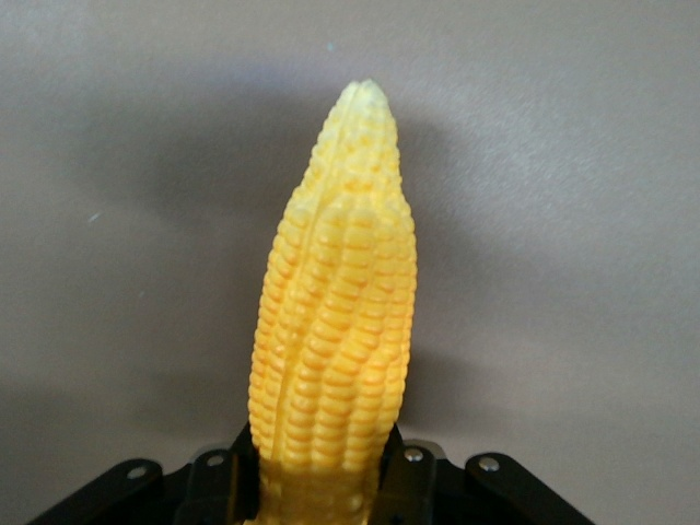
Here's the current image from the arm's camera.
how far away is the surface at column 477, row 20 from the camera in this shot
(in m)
About 0.125m.
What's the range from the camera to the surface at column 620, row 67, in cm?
12.5cm or so.
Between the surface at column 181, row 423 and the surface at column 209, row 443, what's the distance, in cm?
Somewhere around 1.3cm.
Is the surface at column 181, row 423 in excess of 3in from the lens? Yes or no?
yes
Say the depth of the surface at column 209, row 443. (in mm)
Maybe 165mm.
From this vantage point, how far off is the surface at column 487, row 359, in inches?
Estimated at 5.9in.
